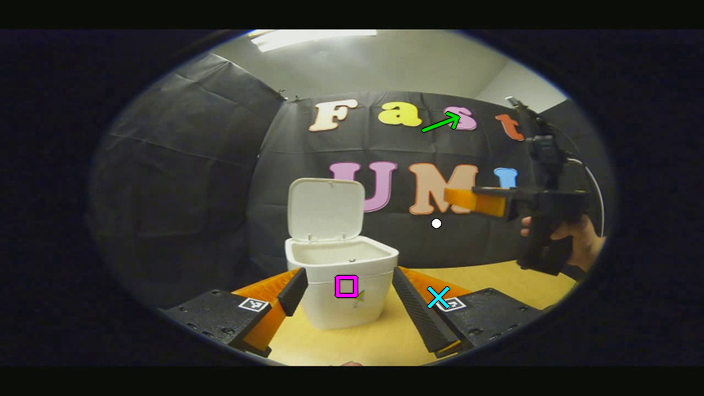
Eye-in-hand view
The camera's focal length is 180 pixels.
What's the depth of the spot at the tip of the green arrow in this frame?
714 millimeters.

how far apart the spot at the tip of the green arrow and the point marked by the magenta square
1002 millimeters.

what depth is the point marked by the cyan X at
81 millimeters.

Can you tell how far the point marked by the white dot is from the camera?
697 millimeters.

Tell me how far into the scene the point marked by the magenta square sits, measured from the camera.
272 millimeters.

